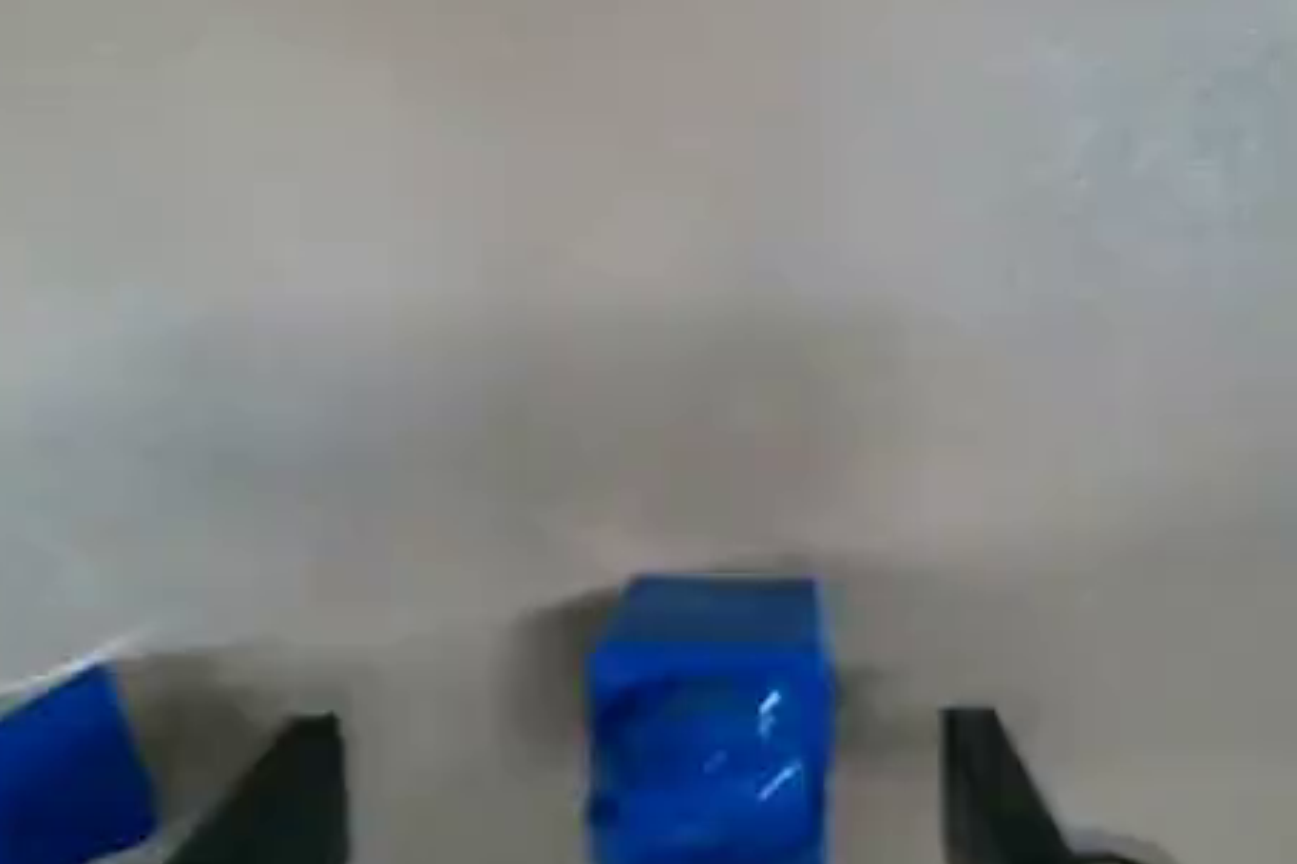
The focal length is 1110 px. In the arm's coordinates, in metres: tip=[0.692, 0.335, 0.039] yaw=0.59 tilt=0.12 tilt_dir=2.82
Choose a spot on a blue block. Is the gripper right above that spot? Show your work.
Blue block: at (714, 682)
Spot straight below the gripper: (653, 725)
Offset right in the image ≈ 0.010 m
Offset up in the image ≈ 0.011 m
Image right, in the arm's axes = (cos(yaw), sin(yaw)) = (cos(0.59), sin(0.59)) = (0.831, 0.556)
Image up, in the arm's axes = (-sin(yaw), cos(yaw)) = (-0.556, 0.831)
Move = offset right × image right + offset up × image up = 0.010 × (0.831, 0.556) + 0.011 × (-0.556, 0.831) = (0.002, 0.015) m
Target = tip + move = (0.692, 0.335) + (0.002, 0.015) = (0.694, 0.350) m
Distance to move = √(0.002² + 0.015²) = 0.015 m
Lined up (within 0.02 m)? 0.015 < 0.02, so yes
